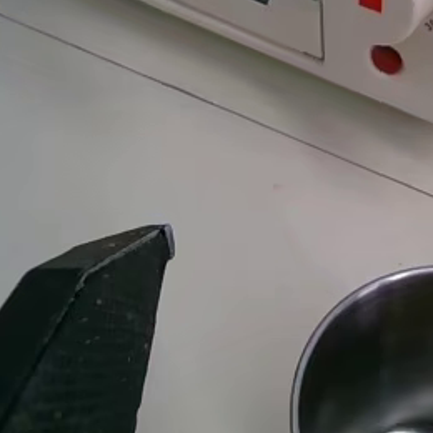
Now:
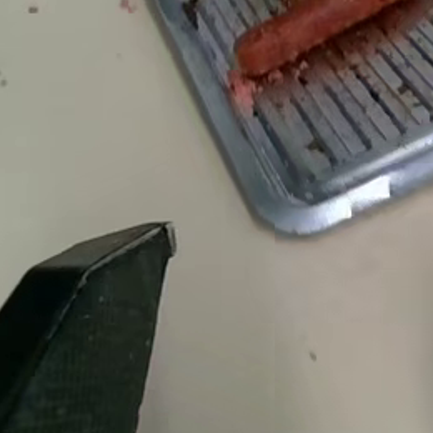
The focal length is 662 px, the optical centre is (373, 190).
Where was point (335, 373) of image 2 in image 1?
out of view
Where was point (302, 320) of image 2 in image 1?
out of view
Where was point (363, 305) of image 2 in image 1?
out of view
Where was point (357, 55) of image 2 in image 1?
out of view
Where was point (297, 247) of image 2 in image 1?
out of view
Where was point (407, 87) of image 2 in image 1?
out of view
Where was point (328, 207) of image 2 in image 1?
out of view
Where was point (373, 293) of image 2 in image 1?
out of view
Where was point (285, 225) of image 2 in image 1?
out of view
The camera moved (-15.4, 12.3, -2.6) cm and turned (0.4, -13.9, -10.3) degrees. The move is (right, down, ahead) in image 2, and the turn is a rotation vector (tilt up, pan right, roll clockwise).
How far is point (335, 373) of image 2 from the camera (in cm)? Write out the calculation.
Match in image 1: out of view, so can't triangulate
Estimated depth: about 17.3 cm
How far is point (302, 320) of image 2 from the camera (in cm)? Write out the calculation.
Match in image 1: out of view, so can't triangulate
Estimated depth: about 18.4 cm
